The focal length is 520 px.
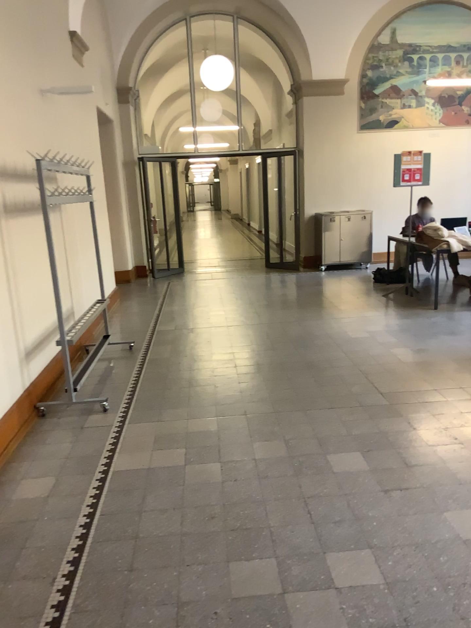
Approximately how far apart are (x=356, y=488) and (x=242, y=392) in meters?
1.46

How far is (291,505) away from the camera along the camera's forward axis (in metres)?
2.50

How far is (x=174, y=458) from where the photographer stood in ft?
9.84

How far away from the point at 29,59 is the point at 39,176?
1534 mm

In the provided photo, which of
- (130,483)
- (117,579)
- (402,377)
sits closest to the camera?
(117,579)

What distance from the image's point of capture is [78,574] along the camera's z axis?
212cm

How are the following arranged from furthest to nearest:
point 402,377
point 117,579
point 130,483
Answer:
1. point 402,377
2. point 130,483
3. point 117,579

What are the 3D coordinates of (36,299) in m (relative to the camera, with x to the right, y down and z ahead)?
(-1.43, -0.06, 3.74)

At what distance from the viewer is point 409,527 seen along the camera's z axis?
2.28 m

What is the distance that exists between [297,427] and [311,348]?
5.17 ft

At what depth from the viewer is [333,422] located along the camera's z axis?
3.36 m

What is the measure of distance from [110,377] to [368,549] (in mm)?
2712

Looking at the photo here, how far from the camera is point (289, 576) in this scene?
2057mm

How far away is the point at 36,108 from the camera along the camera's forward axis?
4.29m

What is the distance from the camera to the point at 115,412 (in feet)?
12.0

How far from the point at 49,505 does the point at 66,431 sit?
0.82m

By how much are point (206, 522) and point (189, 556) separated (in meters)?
0.23

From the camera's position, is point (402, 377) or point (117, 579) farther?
point (402, 377)

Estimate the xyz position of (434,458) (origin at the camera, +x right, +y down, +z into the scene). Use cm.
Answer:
(108, 82, 282)

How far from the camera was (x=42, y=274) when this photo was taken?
3814mm

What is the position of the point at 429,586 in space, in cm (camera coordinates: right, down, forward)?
(74, 106, 196)
